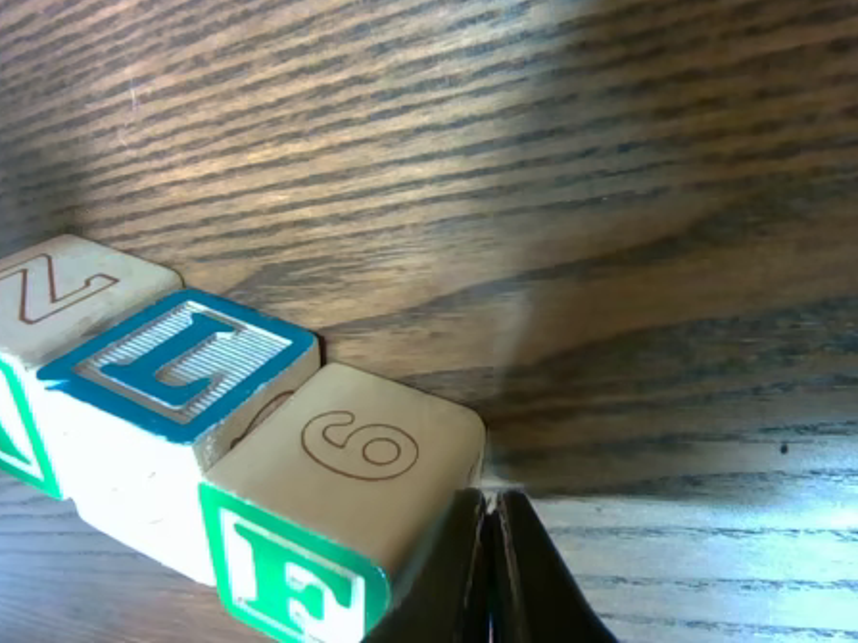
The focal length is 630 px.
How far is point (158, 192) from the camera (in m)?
0.104
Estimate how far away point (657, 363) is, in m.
0.082
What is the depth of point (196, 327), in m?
0.101
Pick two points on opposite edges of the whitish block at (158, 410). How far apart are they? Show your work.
Physical span ~ 4.1 cm
Edges: (100, 529), (215, 296)
Apparent span = sqrt((215 - 100)**2 + (529 - 296)**2) = 260 px
